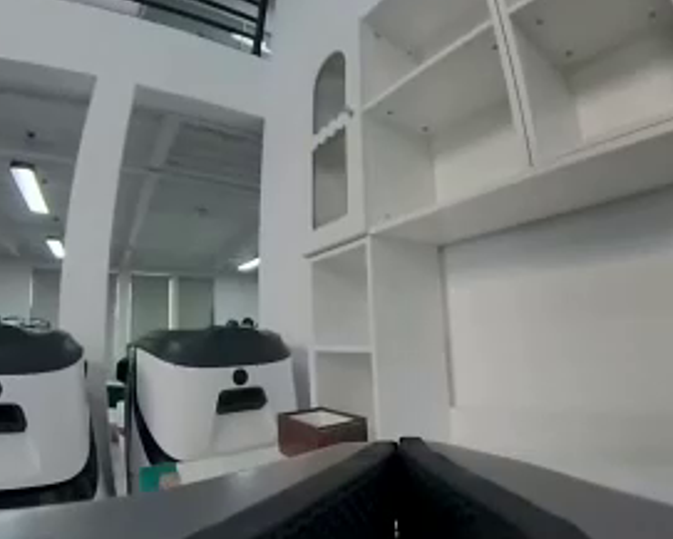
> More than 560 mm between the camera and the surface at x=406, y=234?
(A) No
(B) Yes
B
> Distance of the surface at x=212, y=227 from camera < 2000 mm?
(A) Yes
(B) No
B
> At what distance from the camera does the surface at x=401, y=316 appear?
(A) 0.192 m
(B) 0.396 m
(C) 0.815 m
C
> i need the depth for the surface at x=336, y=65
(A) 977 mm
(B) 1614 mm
A
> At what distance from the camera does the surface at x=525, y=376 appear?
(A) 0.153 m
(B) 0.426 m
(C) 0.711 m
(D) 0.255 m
C
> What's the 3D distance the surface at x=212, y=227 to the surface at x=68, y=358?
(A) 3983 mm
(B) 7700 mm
A
